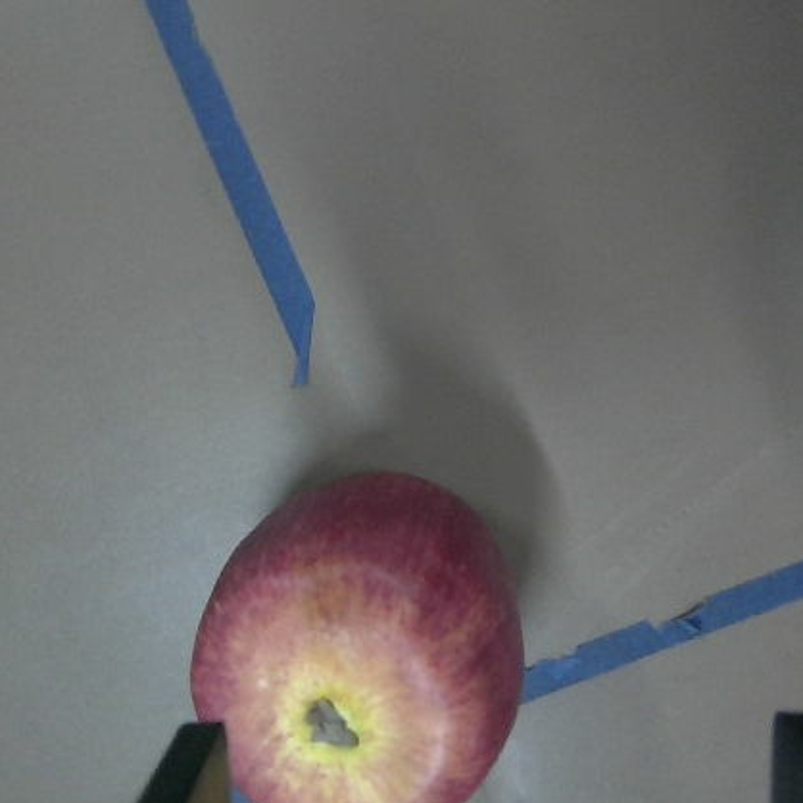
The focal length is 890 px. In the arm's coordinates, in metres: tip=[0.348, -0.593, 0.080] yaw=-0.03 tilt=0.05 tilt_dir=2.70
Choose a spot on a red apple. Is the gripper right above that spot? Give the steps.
Red apple: at (358, 665)
Spot straight below the gripper: (491, 692)
Error right in the image ≈ -0.026 m
Error up in the image ≈ 0.007 m
Image right, in the arm's axes = (cos(yaw), sin(yaw)) = (cos(-0.03), sin(-0.03)) = (1.000, -0.030)
Image up, in the arm's axes = (-sin(yaw), cos(yaw)) = (0.030, 1.000)
Move = error right × image right + error up × image up = -0.026 × (1.000, -0.030) + 0.007 × (0.030, 1.000) = (-0.026, 0.008) m
New position = tip + move = (0.348, -0.593) + (-0.026, 0.008) = (0.322, -0.585) m
Length of the move = √((-0.026)² + 0.008²) = 0.027 m
Lined up (within 0.02 m)? 0.027 ≥ 0.02, so no
